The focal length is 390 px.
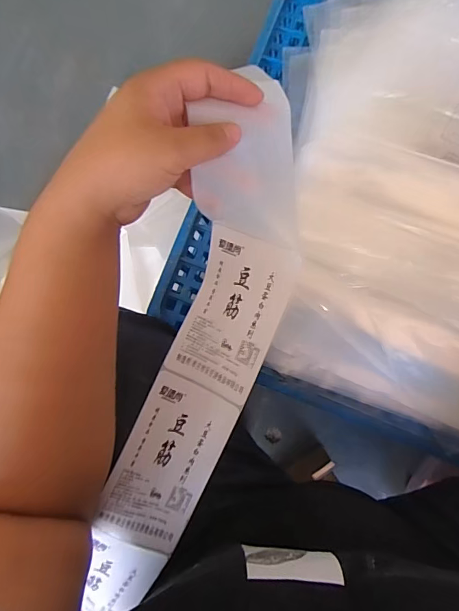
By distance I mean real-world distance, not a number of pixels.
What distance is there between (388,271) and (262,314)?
143mm

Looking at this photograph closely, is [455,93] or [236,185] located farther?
[455,93]

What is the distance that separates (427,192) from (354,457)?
18.33 inches

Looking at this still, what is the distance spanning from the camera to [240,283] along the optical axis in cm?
31.1

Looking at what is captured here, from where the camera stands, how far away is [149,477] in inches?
12.21

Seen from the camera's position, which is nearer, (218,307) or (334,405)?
(218,307)

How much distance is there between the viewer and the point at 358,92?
0.407m

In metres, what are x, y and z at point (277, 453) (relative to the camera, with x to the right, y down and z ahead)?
(0.084, 0.257, 0.671)

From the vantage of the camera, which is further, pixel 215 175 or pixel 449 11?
pixel 449 11

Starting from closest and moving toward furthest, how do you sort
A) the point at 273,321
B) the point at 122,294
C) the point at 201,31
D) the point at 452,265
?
the point at 273,321 < the point at 452,265 < the point at 122,294 < the point at 201,31

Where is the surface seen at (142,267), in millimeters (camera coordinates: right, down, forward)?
(-137, -60, 636)

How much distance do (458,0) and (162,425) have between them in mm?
484

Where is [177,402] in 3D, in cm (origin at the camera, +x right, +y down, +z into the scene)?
(-4.2, 7.9, 32.2)

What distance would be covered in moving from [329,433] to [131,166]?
575 millimetres

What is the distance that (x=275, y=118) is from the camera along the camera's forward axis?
0.859 ft

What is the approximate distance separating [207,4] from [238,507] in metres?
0.924

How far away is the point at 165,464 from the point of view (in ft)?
1.036

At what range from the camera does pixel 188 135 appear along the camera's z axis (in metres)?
0.221

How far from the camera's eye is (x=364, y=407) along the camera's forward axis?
381mm

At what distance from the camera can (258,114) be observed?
0.848 ft

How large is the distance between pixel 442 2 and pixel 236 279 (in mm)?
352

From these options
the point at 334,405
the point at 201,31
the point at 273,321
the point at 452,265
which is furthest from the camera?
the point at 201,31

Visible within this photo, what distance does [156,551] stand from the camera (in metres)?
0.310
